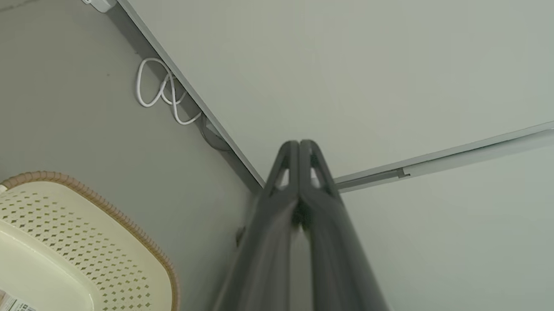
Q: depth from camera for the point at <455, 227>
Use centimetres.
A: 97.1
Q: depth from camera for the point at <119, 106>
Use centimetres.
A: 67.3
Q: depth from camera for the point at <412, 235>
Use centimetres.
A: 103.0
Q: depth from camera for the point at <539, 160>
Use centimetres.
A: 75.3
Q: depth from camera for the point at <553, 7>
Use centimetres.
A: 51.8
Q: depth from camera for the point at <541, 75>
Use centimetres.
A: 60.9
